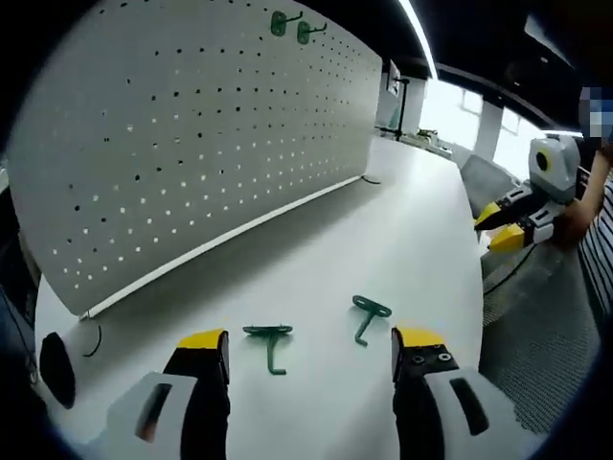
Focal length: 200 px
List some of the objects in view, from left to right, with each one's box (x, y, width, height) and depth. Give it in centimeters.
green metal hook: [243, 325, 50, 51], 16.8 cm
green metal hook: [352, 295, 40, 51], 19.3 cm

